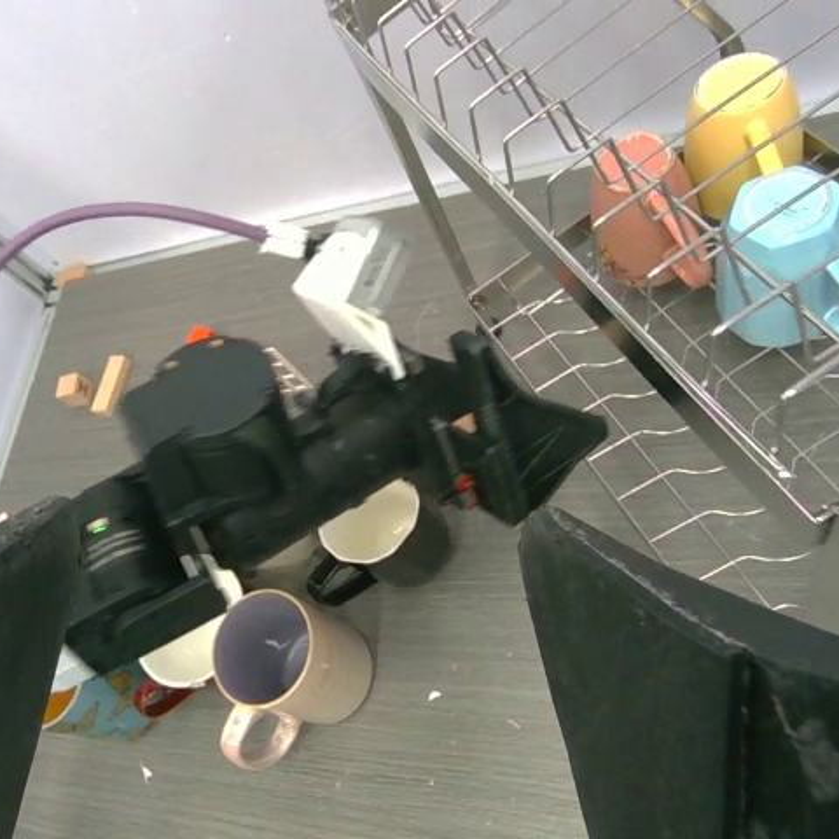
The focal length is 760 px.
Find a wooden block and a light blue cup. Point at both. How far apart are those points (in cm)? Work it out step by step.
Wooden block: pixel (117, 366), depth: about 91.9 cm
Light blue cup: pixel (792, 245), depth: about 46.0 cm
Difference across the image: about 53.2 cm
Depth difference = 91.9 - 46.0 = 45.9 cm
Total distance = sqrt(difference across the image^2 + depth difference^2) = sqrt(53.2^2 + 45.9^2) = 70.3 cm
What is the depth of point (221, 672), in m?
0.56
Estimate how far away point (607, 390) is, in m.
0.64
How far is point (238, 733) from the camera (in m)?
0.55
